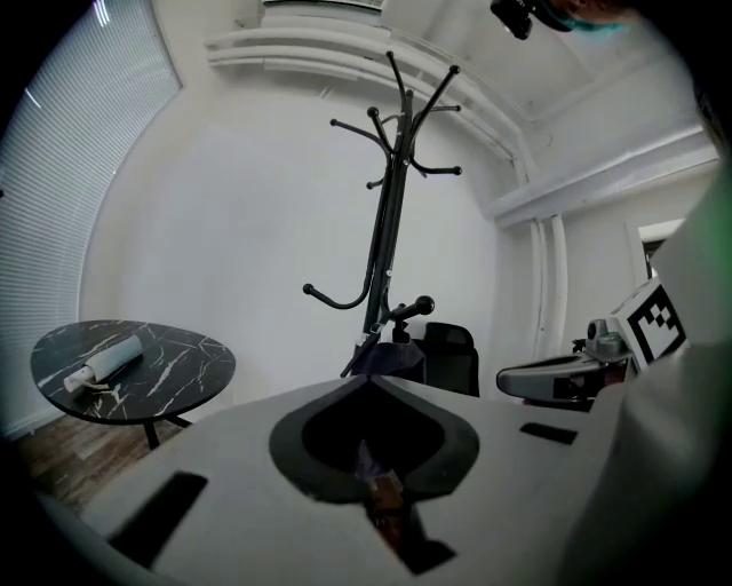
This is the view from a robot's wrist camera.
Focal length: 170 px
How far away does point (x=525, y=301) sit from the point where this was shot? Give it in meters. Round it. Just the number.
1.20

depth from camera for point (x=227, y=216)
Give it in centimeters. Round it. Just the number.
77

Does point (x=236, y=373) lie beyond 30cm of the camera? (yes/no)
Yes

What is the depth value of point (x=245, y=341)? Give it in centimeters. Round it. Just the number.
77

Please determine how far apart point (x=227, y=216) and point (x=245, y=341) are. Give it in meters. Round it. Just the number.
0.70

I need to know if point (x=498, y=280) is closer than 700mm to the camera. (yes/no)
No

